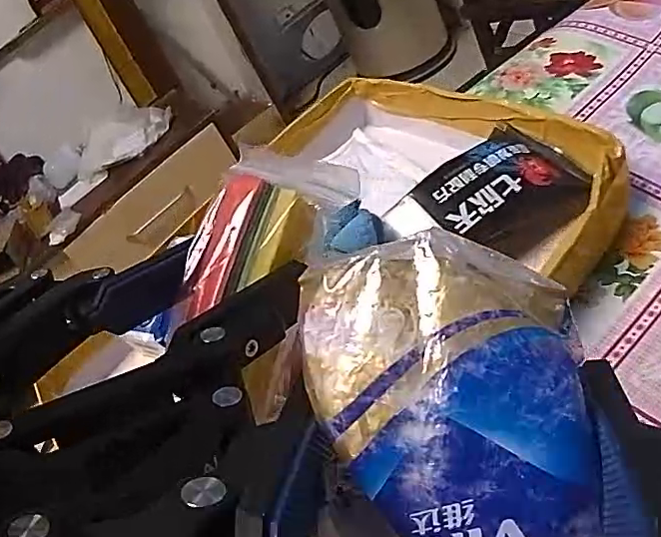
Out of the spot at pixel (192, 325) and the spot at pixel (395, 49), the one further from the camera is the spot at pixel (395, 49).
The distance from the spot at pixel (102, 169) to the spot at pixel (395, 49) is 1.1 m.
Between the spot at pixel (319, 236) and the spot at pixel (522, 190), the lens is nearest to the spot at pixel (319, 236).
